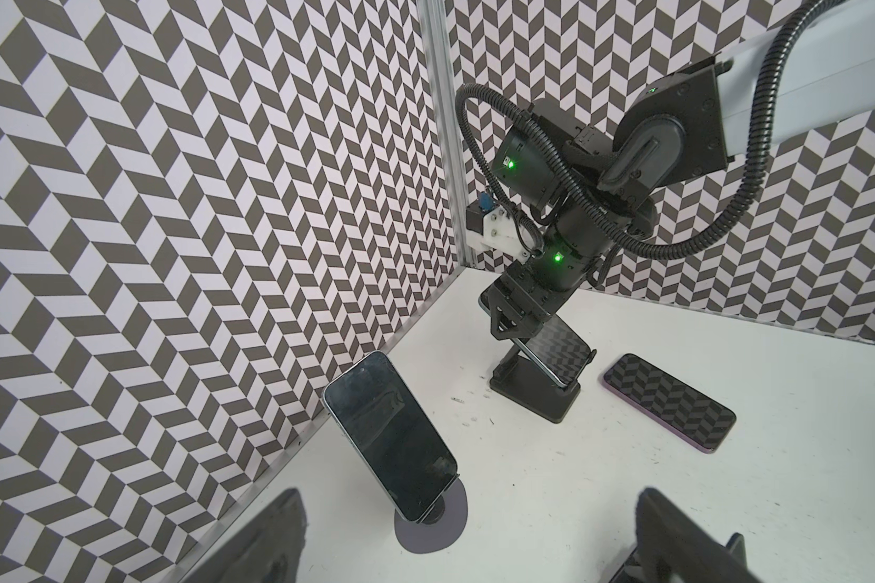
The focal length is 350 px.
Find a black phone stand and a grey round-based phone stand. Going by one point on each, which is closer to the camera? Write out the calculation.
Black phone stand: pixel (521, 382), depth ≈ 51.2 cm
Grey round-based phone stand: pixel (426, 535), depth ≈ 37.9 cm
Comparison: 37.9 < 51.2
Answer: grey round-based phone stand
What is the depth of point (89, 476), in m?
0.33
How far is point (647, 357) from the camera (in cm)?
52.7
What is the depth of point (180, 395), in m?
0.39
